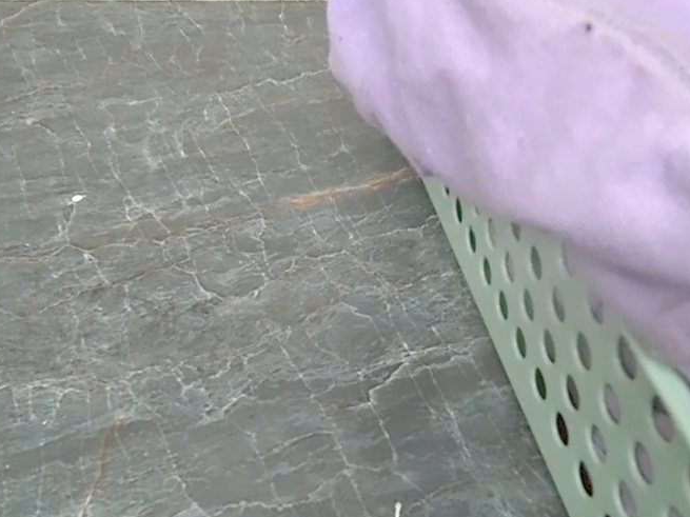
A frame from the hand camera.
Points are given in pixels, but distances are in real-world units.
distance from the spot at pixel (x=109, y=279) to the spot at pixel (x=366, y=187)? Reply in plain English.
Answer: The actual distance between the spot at pixel (x=109, y=279) and the spot at pixel (x=366, y=187) is close to 10.3 cm.
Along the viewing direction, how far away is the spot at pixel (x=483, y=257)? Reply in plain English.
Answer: The distance from the camera to the spot at pixel (x=483, y=257) is 22.7 cm.
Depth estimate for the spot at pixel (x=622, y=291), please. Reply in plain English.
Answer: The scene depth at the spot at pixel (x=622, y=291) is 12.1 cm.
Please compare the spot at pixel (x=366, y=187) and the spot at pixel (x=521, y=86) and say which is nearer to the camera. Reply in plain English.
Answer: Of the spot at pixel (x=366, y=187) and the spot at pixel (x=521, y=86), the camera is closer to the spot at pixel (x=521, y=86).
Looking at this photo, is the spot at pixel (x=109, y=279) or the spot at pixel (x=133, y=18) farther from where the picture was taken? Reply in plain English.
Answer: Of the spot at pixel (x=109, y=279) and the spot at pixel (x=133, y=18), the camera is farther from the spot at pixel (x=133, y=18).
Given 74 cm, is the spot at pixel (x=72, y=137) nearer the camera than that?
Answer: Yes
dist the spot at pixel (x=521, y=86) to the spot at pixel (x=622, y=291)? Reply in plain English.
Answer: As the crow flies, the spot at pixel (x=521, y=86) to the spot at pixel (x=622, y=291) is 4.1 cm.
